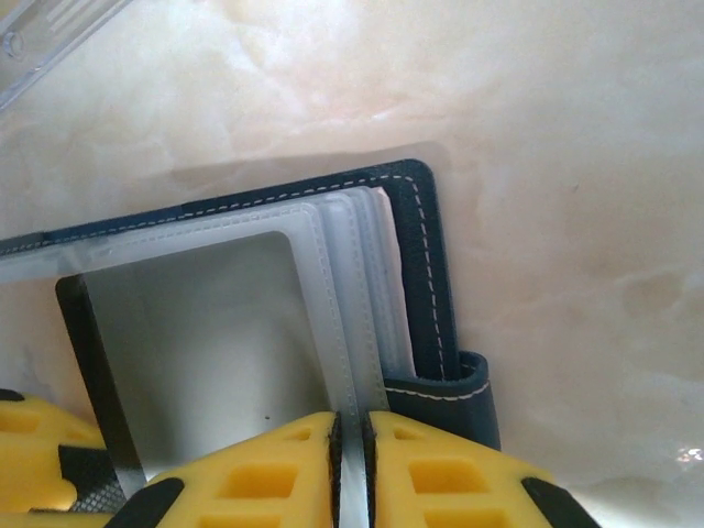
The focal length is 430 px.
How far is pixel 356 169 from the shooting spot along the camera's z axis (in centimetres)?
9.2

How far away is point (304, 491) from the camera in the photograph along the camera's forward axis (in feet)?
0.197

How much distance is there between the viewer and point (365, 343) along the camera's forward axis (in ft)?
0.281

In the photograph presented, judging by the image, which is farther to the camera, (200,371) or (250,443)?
(200,371)

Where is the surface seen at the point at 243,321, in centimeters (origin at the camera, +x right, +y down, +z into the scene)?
(-2.4, 1.2, 9.7)

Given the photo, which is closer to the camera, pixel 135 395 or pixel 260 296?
pixel 260 296

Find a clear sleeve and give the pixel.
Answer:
(350, 331)

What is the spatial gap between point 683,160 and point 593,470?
0.201 ft

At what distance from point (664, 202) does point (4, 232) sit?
18.3cm

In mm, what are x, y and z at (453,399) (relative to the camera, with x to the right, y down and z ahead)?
(19, 24, 79)

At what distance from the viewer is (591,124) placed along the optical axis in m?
0.077

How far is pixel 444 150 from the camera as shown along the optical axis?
86 mm

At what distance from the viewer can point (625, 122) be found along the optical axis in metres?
0.075

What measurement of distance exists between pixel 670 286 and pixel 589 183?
0.023 m

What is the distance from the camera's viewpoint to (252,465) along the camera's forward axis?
0.069 metres

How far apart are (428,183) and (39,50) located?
0.119 m

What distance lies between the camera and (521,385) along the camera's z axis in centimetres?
8.9

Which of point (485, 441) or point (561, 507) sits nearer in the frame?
point (561, 507)
